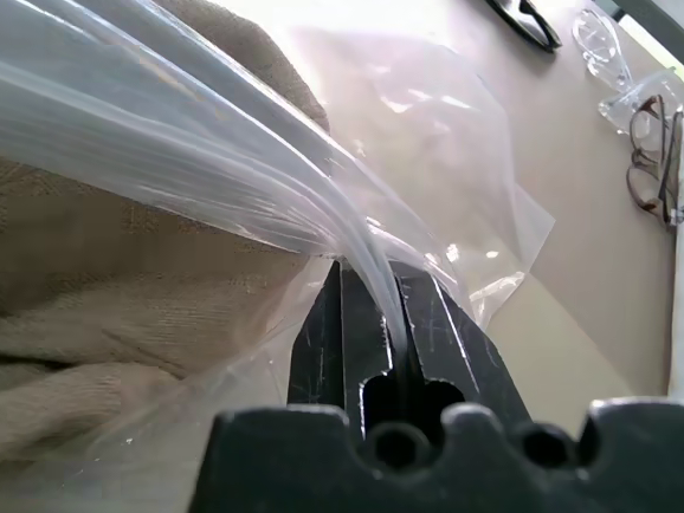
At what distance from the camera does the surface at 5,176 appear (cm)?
About 10.8 centimeters
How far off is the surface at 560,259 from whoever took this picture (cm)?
About 26.8 centimeters
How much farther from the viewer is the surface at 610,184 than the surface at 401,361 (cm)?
About 26.1 centimeters
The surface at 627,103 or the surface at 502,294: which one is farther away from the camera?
The surface at 627,103
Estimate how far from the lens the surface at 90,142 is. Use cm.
About 10.2 centimeters
